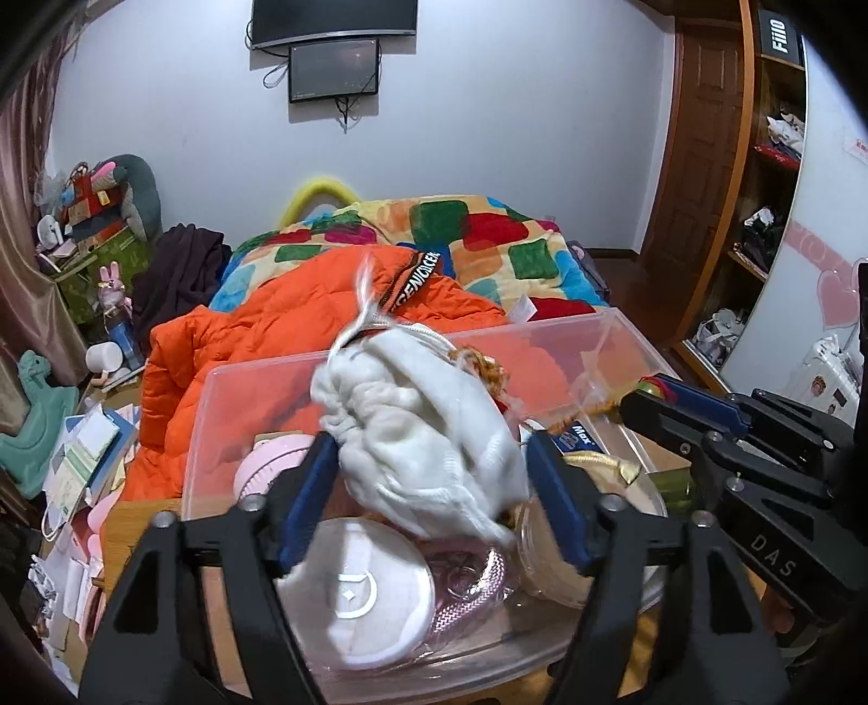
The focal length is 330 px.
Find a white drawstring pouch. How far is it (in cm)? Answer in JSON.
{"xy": [429, 454], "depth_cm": 9.9}
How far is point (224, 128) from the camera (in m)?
1.045
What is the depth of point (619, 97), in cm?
134.8
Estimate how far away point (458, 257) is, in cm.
74.5
